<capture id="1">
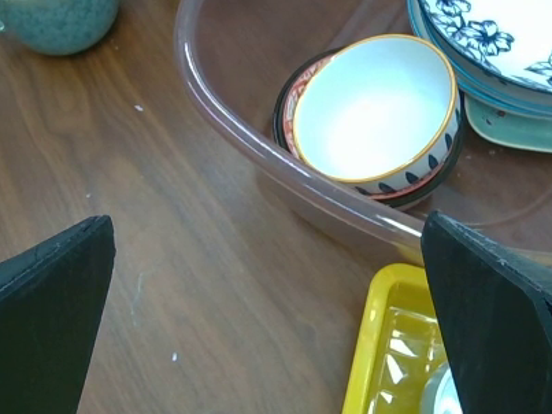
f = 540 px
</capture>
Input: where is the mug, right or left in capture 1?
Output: left
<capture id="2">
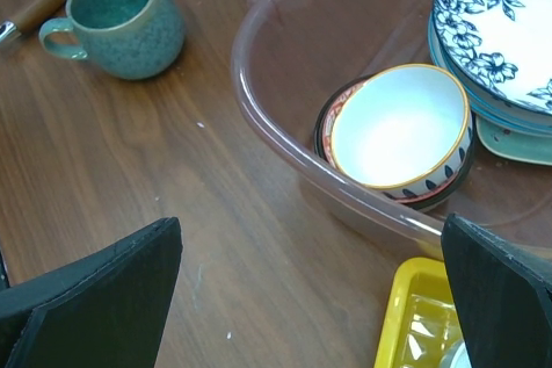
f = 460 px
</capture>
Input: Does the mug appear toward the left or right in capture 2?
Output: left
